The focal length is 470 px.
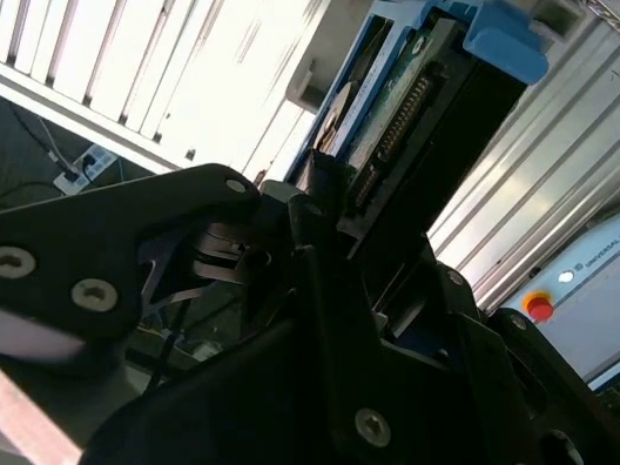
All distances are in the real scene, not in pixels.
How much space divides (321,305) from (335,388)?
0.058 feet

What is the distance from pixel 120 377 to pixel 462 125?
86 mm

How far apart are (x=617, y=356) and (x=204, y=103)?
636 mm

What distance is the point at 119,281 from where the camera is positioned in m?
0.07

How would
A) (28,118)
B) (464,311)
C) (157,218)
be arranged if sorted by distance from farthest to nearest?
(28,118) > (464,311) > (157,218)

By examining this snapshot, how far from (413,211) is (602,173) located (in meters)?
0.51

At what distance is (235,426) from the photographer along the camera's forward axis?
0.06 m

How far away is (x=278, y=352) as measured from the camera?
7.9 centimetres

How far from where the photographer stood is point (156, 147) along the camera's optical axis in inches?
20.84

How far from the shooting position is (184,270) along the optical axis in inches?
4.20

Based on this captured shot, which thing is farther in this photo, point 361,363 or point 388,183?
point 388,183

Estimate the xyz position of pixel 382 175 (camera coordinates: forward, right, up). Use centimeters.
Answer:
(11.6, 1.8, 1.4)

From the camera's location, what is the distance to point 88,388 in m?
0.07

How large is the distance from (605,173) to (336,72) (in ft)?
1.09

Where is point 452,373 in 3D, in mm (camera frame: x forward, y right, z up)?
(90, 28, -28)

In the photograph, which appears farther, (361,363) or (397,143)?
(397,143)

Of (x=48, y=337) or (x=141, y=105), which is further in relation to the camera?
(x=141, y=105)

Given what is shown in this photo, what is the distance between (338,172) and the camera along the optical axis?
0.15 m

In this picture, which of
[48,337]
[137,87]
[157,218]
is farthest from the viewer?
[137,87]

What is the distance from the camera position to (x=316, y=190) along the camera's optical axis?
0.13 m

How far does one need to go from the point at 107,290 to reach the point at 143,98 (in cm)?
47.8

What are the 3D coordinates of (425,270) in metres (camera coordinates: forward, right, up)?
(0.127, 0.032, -0.010)

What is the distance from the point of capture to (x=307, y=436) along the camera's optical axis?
0.219ft
